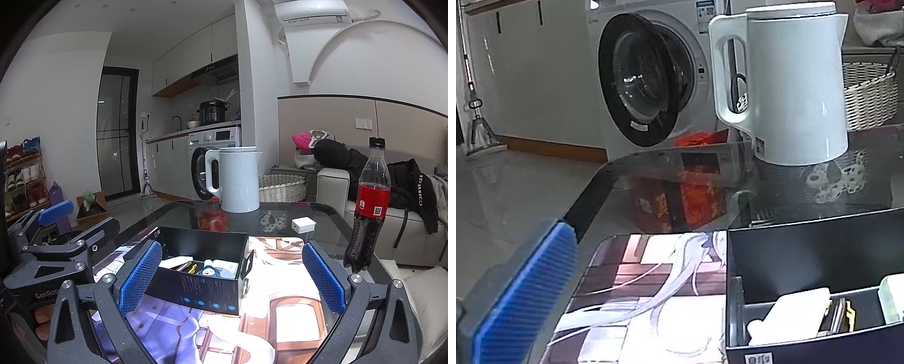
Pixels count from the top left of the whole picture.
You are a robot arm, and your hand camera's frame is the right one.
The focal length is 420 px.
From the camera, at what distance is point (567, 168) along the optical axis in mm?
2042

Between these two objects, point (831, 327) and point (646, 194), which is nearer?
point (831, 327)

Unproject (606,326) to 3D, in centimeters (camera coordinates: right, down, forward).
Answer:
(-6.1, 11.7, 32.1)

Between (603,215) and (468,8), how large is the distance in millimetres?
2307

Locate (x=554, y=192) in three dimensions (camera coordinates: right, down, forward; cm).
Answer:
(-54.7, 6.1, 177.6)

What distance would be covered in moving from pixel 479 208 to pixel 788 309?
1.691m

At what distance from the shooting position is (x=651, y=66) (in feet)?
4.847

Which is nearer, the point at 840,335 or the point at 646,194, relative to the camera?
the point at 840,335

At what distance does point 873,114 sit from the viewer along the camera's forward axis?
1053 millimetres

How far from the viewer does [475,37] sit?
224.8 centimetres

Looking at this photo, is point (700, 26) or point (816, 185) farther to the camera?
point (700, 26)

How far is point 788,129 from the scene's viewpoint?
1.848 feet

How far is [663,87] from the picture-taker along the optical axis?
1.436 metres

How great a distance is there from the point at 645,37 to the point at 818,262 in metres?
1.220

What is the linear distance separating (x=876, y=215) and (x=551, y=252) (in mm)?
246

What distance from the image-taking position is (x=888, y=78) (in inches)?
40.91

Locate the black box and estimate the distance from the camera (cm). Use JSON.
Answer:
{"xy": [863, 333], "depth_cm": 17.9}

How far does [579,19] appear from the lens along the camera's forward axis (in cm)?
173.0
